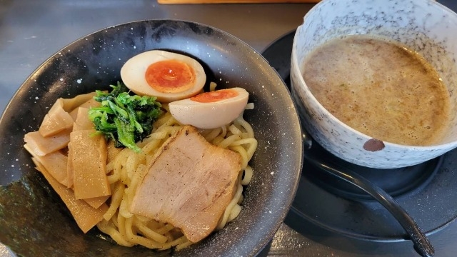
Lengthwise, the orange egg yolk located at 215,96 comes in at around 1.2 inches.
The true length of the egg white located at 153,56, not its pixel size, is 2.3 inches.
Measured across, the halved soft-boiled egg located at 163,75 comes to 1.4 inches.
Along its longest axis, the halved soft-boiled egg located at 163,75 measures 2.3 inches.
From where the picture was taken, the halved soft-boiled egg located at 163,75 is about 14.2 inches away.
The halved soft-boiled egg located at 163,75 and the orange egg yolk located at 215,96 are 1.7 inches apart.
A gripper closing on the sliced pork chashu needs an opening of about 2.3 inches.
